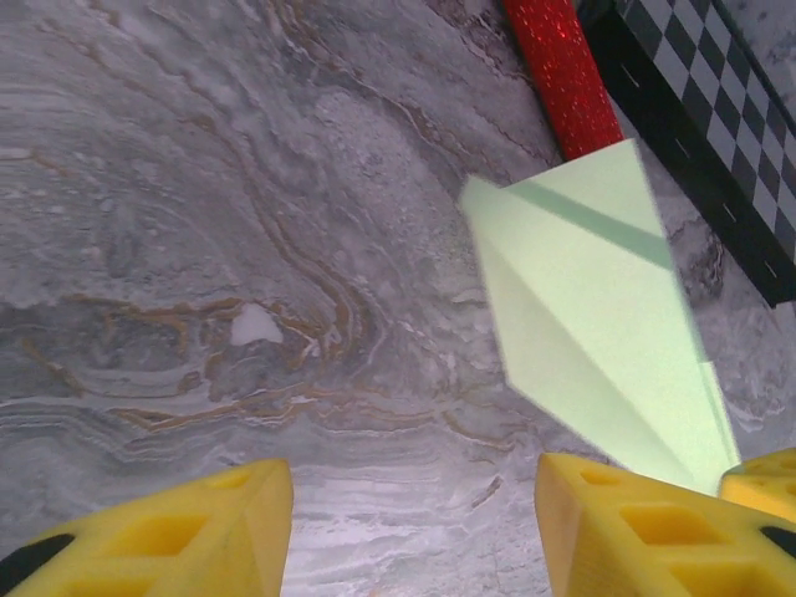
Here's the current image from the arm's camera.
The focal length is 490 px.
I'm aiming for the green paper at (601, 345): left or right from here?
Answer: right
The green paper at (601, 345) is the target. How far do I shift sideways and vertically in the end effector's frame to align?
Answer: 0.087 metres to the right, 0.043 metres down
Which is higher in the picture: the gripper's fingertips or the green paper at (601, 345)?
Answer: the green paper at (601, 345)
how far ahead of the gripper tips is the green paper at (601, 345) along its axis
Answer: around 0.123 metres
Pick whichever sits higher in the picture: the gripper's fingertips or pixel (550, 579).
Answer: the gripper's fingertips
